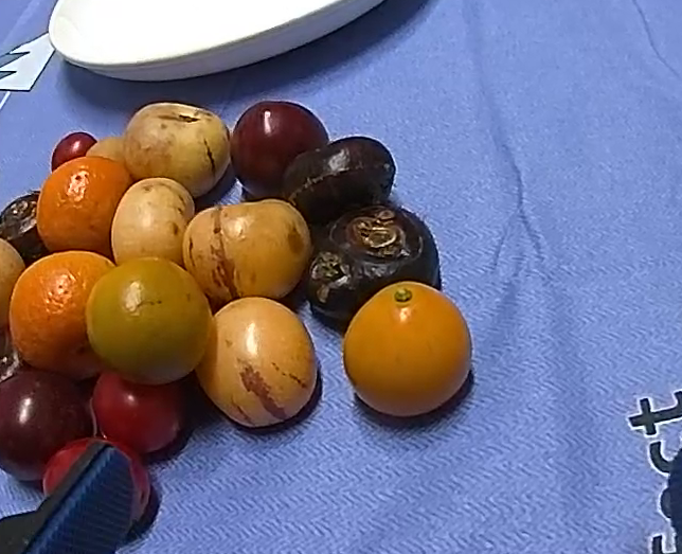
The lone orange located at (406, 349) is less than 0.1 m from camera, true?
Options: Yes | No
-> No
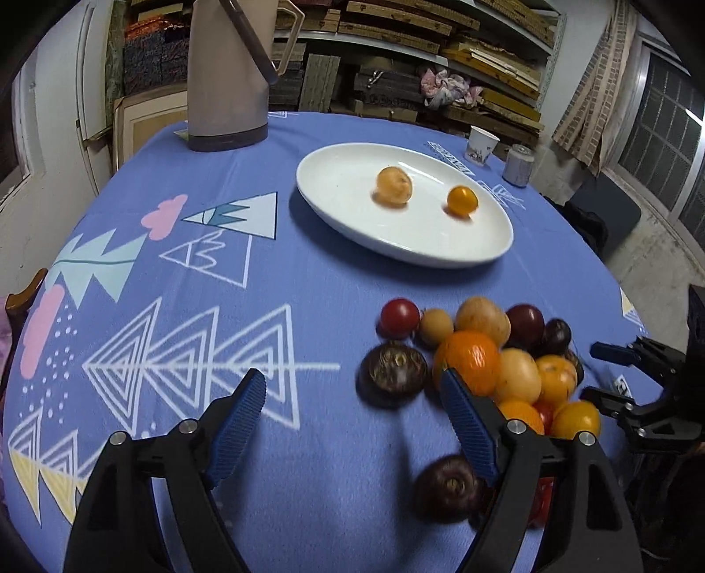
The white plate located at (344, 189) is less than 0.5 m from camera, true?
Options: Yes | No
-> Yes
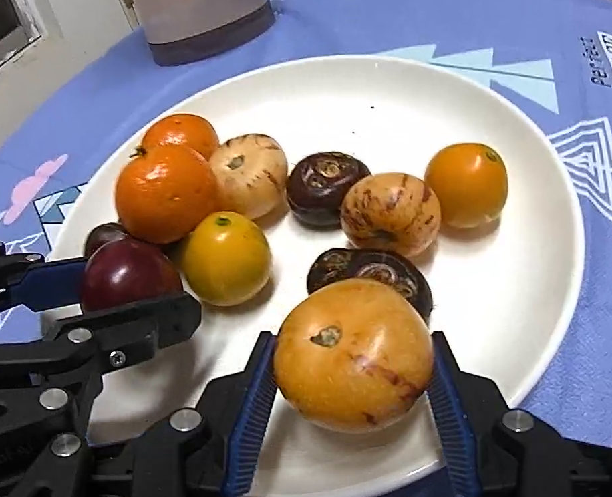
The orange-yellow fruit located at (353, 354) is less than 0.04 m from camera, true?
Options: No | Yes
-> No
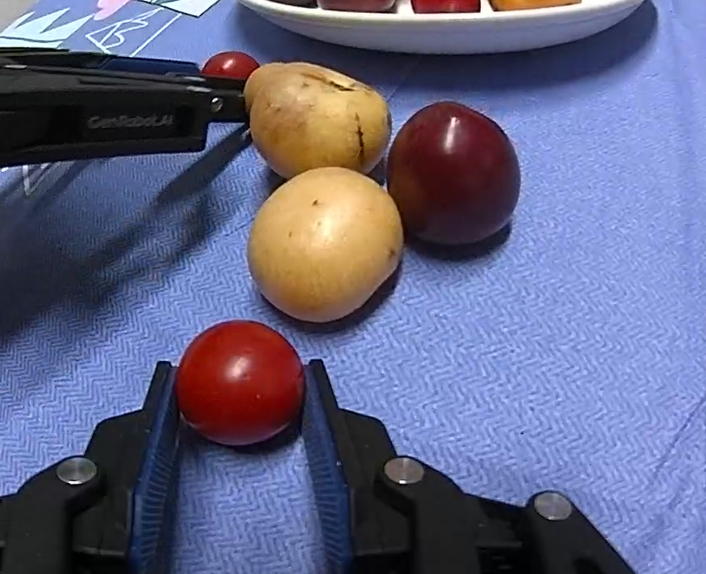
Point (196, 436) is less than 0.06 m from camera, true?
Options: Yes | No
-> No
